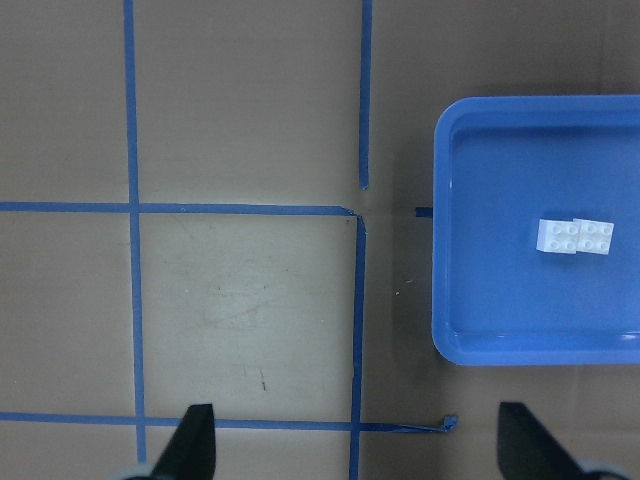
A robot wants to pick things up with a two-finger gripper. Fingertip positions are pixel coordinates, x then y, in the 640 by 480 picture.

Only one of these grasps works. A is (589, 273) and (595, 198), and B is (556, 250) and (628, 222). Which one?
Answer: A

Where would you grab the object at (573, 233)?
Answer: [[567, 260], [573, 208]]

